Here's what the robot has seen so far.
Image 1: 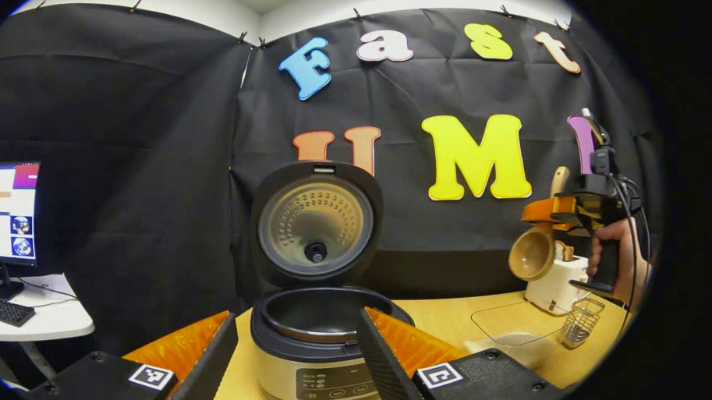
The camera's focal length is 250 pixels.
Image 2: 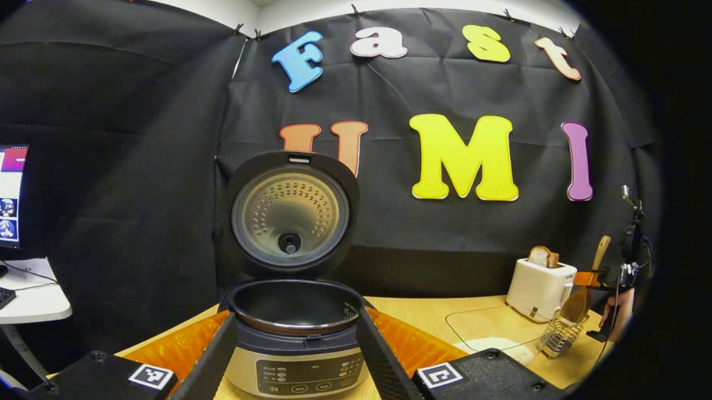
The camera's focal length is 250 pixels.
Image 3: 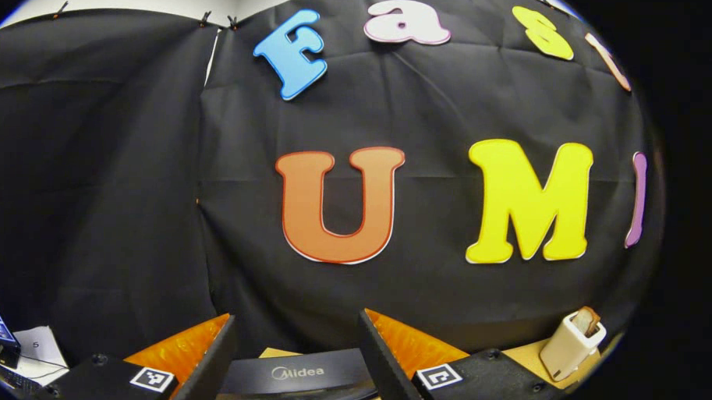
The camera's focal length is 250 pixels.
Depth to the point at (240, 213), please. 626mm.
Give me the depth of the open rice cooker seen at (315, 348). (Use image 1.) 217mm.
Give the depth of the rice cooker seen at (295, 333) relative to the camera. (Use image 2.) 230mm.
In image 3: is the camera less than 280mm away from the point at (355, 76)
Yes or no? No.
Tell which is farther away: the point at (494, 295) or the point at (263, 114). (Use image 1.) The point at (263, 114).
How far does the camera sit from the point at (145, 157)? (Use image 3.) 488mm.
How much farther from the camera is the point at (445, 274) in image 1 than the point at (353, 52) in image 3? 156mm.
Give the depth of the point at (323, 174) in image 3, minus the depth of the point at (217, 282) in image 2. -266mm.
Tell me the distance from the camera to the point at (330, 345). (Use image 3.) 571mm.
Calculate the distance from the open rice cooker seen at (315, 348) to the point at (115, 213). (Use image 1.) 762mm.
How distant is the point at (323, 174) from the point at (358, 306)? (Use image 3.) 375mm.
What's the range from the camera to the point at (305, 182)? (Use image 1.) 365mm.
